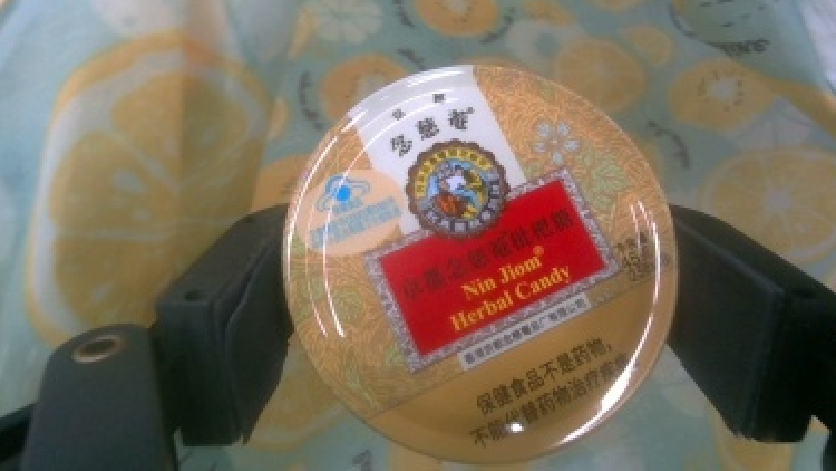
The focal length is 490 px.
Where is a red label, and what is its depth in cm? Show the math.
Position in the image: (462, 282)
Edges: (399, 310), (594, 222)
Size in the image = sqrt((594 - 399)^2 + (310 - 222)^2) = 214 px
Real size: about 3.3 cm
Depth = focal length * real size / size in the image = 490 * 3.3 / 214 = 7.6 cm
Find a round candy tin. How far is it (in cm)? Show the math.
Position in the image: (480, 239)
Edges: (286, 263), (674, 263)
Size in the image = 674 - 286 = 388 px
Real size: about 5.9 cm
Depth = focal length * real size / size in the image = 490 * 5.9 / 388 = 7.5 cm
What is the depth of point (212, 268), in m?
0.069
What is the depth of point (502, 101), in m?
0.079
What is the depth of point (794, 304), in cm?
6.3
